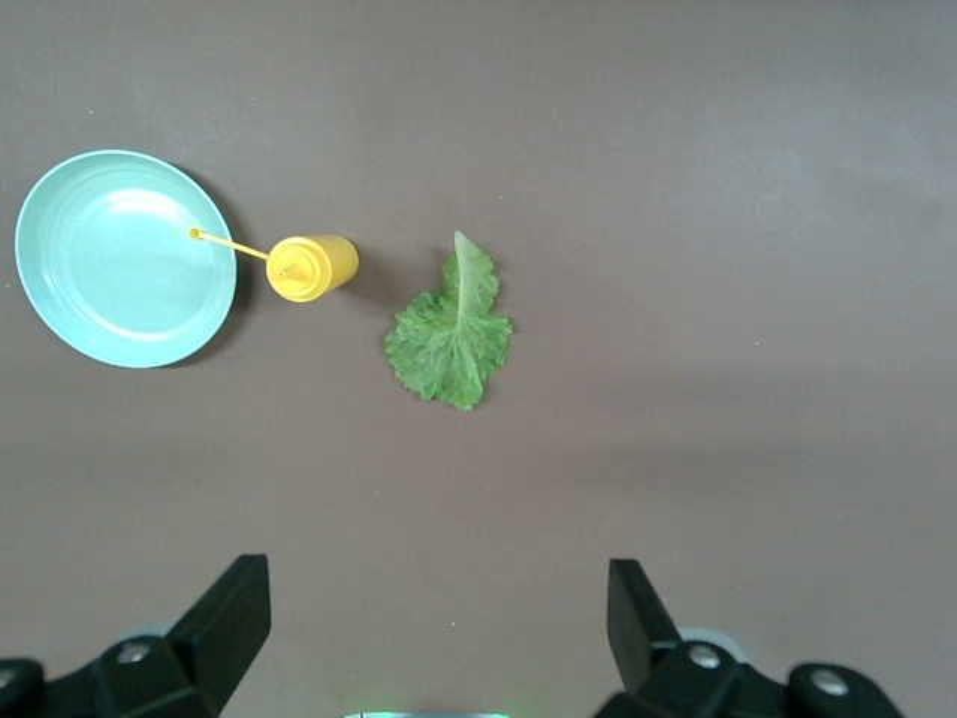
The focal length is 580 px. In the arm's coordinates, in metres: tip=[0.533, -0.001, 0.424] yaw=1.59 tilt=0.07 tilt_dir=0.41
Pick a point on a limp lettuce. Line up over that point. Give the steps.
Limp lettuce: pixel (452, 331)
Spot straight below the gripper: (455, 347)
Error right in the image ≈ -0.003 m
Error up in the image ≈ 0.015 m
Image right, in the arm's axes = (cos(yaw), sin(yaw)) = (cos(1.59), sin(1.59)) = (-0.019, 1.000)
Image up, in the arm's axes = (-sin(yaw), cos(yaw)) = (-1.000, -0.019)
Move = error right × image right + error up × image up = -0.003 × (-0.019, 1.000) + 0.015 × (-1.000, -0.019) = (-0.015, -0.003) m
Goal = tip + move = (0.533, -0.001) + (-0.015, -0.003) = (0.518, -0.004) m
Length of the move = √((-0.015)² + (-0.003)²) = 0.015 m
Already lined up (within 0.02 m)? 0.015 < 0.02, so yes
